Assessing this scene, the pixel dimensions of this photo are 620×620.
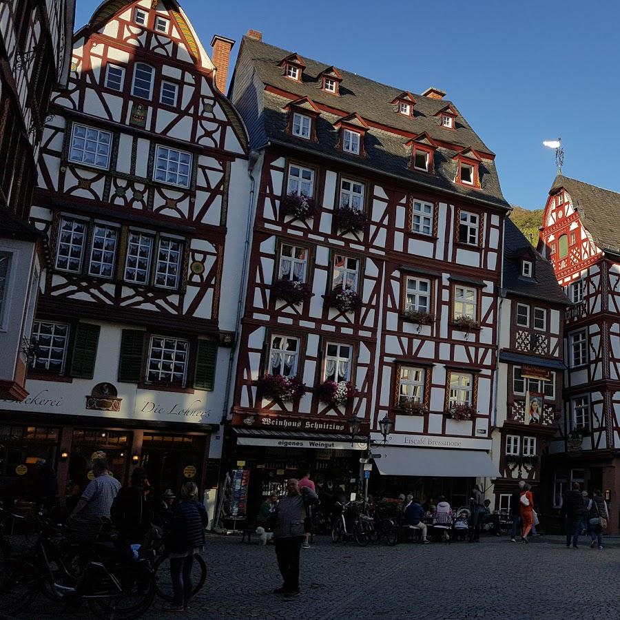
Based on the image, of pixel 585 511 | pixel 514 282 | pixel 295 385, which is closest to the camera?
pixel 585 511

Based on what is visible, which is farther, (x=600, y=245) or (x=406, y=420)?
(x=600, y=245)

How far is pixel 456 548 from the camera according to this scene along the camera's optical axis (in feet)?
70.1

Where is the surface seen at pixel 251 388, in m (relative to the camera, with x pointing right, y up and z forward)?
(-1.89, -2.56, 25.69)

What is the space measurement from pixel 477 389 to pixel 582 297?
10.3m

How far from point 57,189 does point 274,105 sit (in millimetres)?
8997

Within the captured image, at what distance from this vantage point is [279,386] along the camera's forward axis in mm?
25688

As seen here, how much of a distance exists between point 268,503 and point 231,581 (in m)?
7.58

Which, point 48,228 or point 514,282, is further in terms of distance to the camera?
point 514,282

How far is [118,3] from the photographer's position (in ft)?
83.6

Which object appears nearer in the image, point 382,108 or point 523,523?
point 523,523

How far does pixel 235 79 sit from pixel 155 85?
29.6 ft

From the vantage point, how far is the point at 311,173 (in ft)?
92.5

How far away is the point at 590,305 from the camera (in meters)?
36.5

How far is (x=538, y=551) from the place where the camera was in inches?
821

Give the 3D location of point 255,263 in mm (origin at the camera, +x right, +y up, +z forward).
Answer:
(-1802, 1550, 26344)

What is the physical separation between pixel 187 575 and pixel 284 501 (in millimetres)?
2156

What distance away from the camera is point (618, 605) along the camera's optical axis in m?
11.9

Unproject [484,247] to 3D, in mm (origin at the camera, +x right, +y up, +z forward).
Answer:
(6946, 2480, 31438)

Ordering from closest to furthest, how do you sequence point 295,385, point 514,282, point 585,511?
point 585,511
point 295,385
point 514,282

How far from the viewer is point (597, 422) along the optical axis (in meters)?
34.8

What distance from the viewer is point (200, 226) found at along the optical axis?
84.3ft

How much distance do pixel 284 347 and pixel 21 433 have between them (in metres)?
8.81
